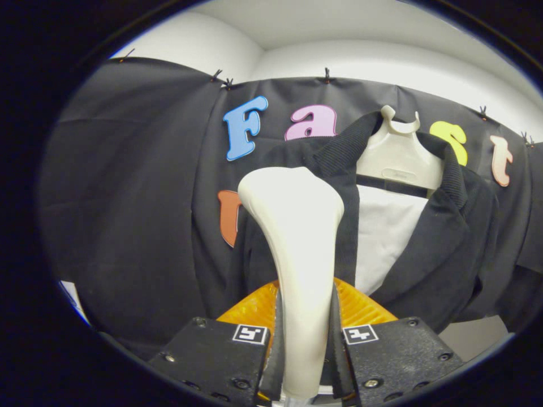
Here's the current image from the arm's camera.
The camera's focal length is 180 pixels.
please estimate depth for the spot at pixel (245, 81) ~83.2 centimetres.
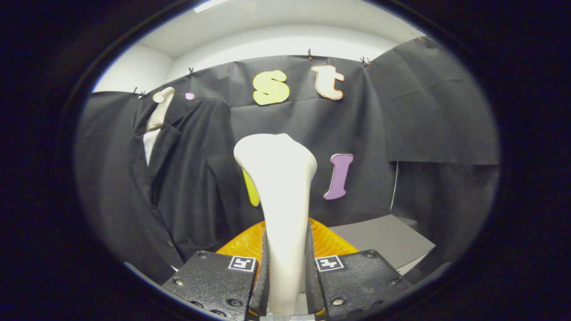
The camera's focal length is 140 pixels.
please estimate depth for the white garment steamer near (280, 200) ~12.0 centimetres.
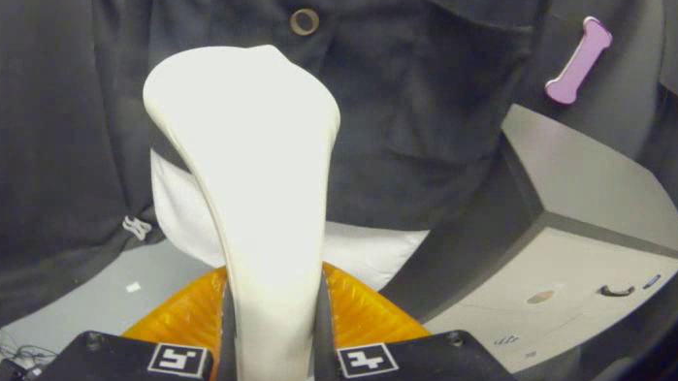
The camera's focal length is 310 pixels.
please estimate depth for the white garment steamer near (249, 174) ~12.6 centimetres.
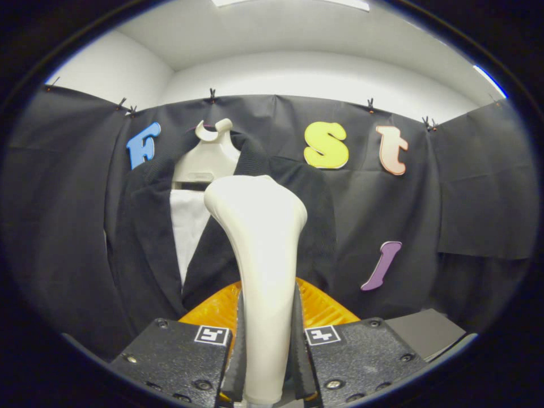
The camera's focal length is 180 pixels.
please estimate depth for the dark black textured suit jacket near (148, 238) ~23.4 centimetres.
